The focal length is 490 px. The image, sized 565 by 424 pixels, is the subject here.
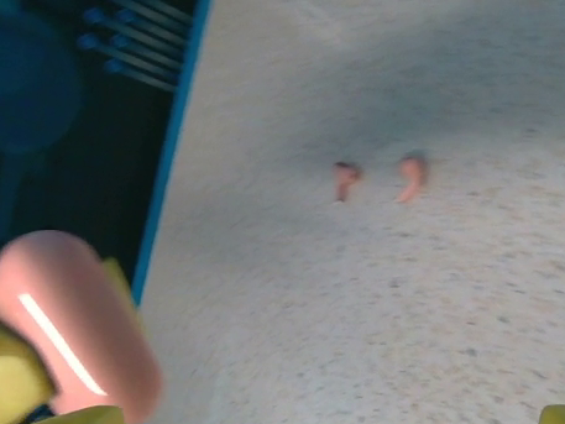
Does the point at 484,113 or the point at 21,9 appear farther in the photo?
the point at 21,9

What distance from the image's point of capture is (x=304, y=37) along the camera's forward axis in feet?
1.59

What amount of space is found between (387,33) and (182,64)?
1.550 feet

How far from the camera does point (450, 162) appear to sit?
0.994ft

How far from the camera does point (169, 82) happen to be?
77.4 centimetres

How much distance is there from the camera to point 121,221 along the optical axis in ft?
2.46

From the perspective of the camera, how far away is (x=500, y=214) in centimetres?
26.5

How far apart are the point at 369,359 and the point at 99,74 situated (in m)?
0.59

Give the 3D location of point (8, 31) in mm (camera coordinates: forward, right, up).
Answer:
(659, -346, 227)

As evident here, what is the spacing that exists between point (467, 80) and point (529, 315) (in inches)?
6.07

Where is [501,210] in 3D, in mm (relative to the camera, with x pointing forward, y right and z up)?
(265, 124, 1)

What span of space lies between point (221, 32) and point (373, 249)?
1.444 feet

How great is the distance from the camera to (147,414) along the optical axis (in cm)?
12.5

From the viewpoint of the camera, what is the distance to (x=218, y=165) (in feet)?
1.91

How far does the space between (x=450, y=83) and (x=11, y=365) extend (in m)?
0.29

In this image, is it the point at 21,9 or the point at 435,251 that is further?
the point at 21,9

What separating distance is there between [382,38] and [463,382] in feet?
0.87

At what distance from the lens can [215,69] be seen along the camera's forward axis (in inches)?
25.65

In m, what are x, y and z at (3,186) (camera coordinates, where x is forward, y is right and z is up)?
(0.666, -0.364, 0.032)

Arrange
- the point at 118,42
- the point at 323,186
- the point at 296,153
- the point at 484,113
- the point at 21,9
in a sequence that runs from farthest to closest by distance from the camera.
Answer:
the point at 118,42 > the point at 21,9 > the point at 296,153 > the point at 323,186 > the point at 484,113

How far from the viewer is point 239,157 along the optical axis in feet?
1.78

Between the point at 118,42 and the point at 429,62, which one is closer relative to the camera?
the point at 429,62

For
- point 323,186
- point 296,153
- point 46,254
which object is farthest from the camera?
point 296,153
